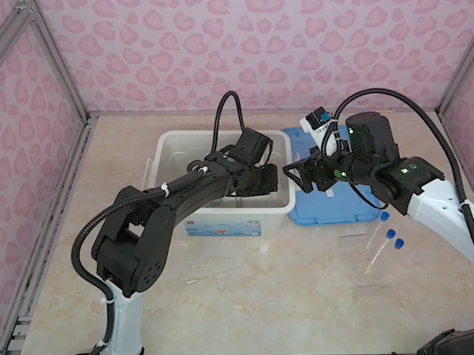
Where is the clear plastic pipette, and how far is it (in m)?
(191, 281), 0.880 m
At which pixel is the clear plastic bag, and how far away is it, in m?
(363, 286), 0.843 m
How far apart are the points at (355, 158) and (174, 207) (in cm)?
32.4
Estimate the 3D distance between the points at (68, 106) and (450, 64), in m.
1.18
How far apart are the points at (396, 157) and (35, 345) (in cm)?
82.4
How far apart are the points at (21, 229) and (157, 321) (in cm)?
42.2
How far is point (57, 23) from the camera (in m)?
1.01
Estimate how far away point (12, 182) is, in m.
0.93
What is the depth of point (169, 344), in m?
0.80
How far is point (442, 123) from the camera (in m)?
1.25
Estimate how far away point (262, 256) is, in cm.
92.1
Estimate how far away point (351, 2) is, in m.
0.99
